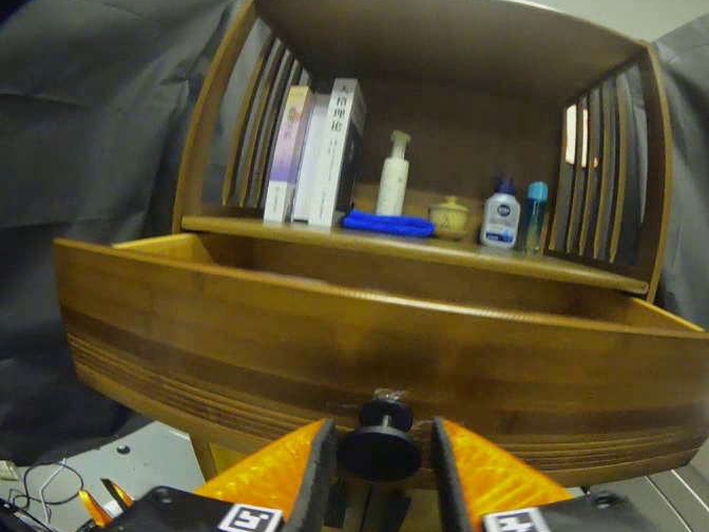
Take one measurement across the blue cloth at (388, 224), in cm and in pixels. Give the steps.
Physical span ≈ 13.6 cm
Opposite edges: (342, 219), (434, 230)
Span in pixels = √((434 − 342)² + (230 − 219)²) = 93 px
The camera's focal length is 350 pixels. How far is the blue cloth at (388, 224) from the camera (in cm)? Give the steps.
Depth = focal length × physical span / span in pixels = 350 × 13.6 / 93 = 51.2 cm
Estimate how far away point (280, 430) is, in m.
0.171
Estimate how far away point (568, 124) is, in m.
0.556
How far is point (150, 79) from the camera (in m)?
0.637
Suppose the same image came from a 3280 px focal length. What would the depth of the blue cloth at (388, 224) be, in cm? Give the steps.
Depth = focal length × physical span / span in pixels = 3280 × 13.6 / 93 = 479.7 cm
